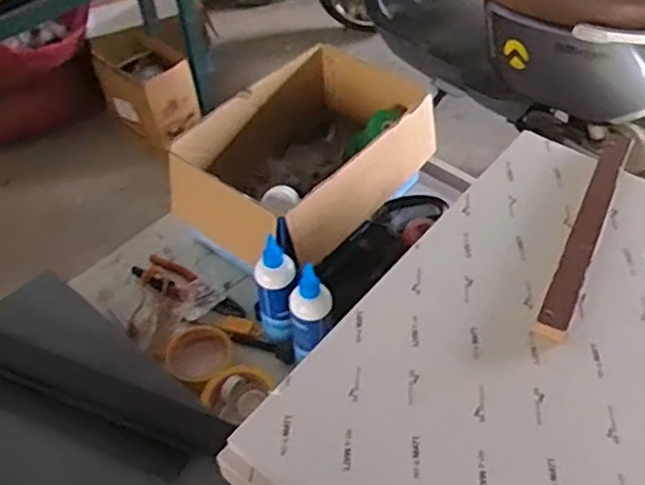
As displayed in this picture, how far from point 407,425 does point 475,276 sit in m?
0.188

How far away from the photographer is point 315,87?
3.298 ft

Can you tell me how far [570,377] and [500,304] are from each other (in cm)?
10.1

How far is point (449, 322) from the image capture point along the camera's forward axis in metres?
0.673

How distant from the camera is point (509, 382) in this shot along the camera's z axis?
62.8cm

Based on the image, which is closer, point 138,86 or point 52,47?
point 52,47

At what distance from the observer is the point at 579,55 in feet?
4.925

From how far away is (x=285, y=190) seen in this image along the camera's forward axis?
2.657ft

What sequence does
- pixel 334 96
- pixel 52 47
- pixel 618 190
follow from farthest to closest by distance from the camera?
pixel 52 47 → pixel 334 96 → pixel 618 190

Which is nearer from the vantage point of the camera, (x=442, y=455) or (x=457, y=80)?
(x=442, y=455)

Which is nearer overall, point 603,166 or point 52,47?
point 603,166

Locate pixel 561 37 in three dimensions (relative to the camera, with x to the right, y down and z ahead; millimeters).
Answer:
(550, -472, 1507)

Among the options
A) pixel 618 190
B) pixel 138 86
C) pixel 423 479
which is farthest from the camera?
pixel 138 86

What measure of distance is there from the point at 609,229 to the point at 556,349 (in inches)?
7.06

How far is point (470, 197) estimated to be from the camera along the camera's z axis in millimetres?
788

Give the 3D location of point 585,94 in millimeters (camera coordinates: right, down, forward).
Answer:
(622, -351, 1552)

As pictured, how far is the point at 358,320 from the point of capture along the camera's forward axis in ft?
2.217

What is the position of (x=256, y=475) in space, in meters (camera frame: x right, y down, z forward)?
(-0.058, 0.205, 0.593)

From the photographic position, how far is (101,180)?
163.7 cm

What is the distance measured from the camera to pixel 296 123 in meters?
1.017

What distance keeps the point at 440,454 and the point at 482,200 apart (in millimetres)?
321

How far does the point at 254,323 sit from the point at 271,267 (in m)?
0.128

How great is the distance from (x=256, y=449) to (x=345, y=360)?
117mm
